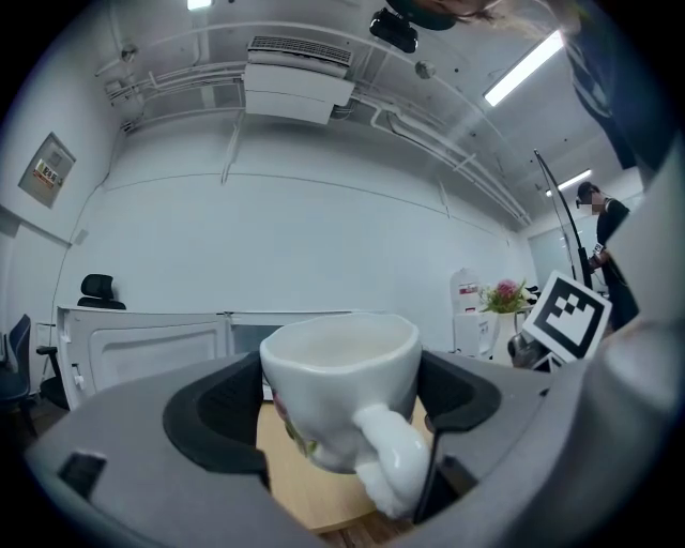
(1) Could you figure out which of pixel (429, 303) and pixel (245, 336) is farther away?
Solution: pixel (429, 303)
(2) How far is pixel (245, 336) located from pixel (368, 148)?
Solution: about 2.40 m
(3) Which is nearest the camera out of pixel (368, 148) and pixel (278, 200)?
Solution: pixel (278, 200)
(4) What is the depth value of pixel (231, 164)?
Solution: about 1.20 m
